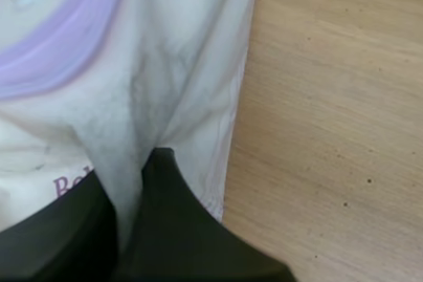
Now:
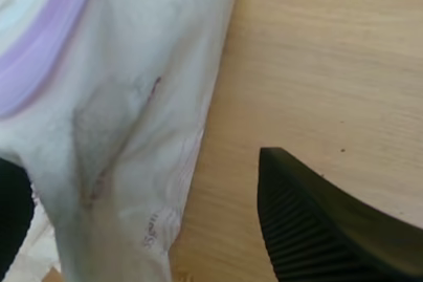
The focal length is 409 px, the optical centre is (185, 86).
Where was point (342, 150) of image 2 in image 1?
[369, 180]
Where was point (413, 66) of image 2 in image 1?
out of view
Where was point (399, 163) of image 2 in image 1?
out of view
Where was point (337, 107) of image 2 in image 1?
[369, 135]
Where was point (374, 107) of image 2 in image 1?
[408, 140]
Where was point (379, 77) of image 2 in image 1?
[416, 110]
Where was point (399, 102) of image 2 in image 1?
out of view
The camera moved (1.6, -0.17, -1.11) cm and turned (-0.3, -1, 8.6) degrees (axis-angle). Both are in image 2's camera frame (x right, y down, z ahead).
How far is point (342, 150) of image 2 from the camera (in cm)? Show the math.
Same point in image 1: (369, 180)
Lens distortion: small
Corrected for the turn = (369, 180) rotated by (0.3, 1, -8.6) degrees = (389, 149)
Shift in x = 389 - 342 = 47 px
Pixels from centre = 389 - 185 = 204 px
Depth = (focal length * move right - pixels from centre * move ahead) / shift = (409 * 1.6 - 204 * (-1.11)) / 47 = (654.4 - (-226.44)) / 47 = 880.84 / 47 = 18.7 cm
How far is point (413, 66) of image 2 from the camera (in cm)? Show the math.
Same point in image 1: out of view, so can't triangulate
Estimated depth ~ 19.0 cm
